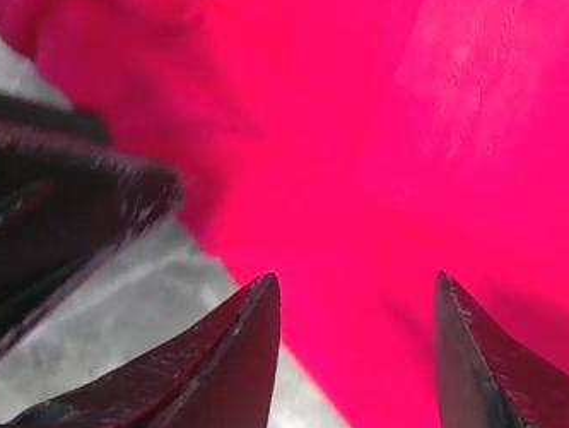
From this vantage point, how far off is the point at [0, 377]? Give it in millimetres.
263 mm

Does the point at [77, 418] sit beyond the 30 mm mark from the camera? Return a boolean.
true

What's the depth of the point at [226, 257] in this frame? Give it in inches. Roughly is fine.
8 in

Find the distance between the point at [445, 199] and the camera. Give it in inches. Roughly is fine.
6 in

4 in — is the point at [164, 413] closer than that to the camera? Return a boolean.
true

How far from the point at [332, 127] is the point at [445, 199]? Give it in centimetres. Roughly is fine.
4 cm

